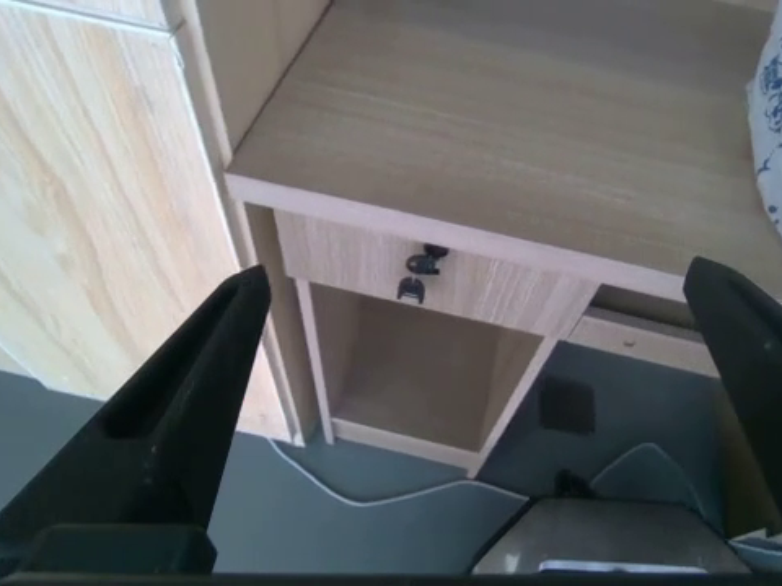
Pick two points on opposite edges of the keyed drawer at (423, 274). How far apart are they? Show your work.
True size ≈ 28.1 cm
Opposite edges: (281, 242), (580, 311)
Size in pixels = √((580 - 281)² + (311 - 242)²) = 307 px
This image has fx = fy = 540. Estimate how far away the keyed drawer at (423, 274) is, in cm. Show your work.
Depth = focal length × true size / size in pixels = 540 × 28.1 / 307 = 49.4 cm
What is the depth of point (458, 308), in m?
0.522
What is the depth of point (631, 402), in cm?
111.5
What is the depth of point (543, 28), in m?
0.579
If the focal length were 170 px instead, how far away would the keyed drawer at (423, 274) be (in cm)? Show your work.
Depth = focal length × true size / size in pixels = 170 × 28.1 / 307 = 15.6 cm
